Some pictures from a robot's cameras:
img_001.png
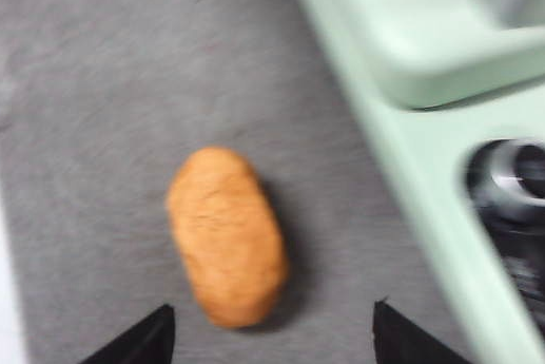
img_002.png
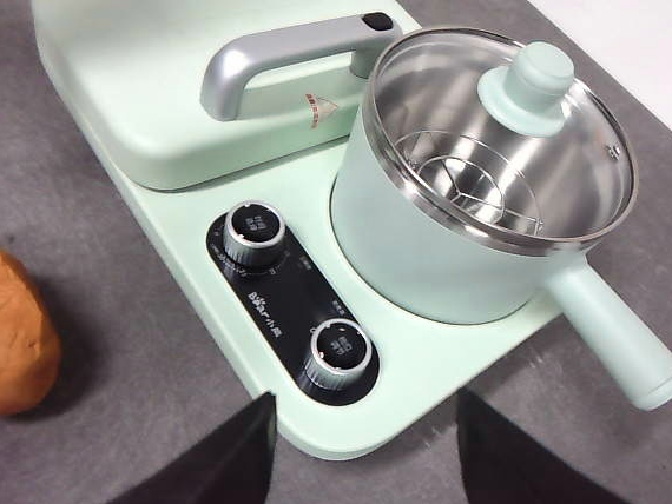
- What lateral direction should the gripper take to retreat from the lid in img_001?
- Left
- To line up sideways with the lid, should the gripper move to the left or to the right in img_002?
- Right
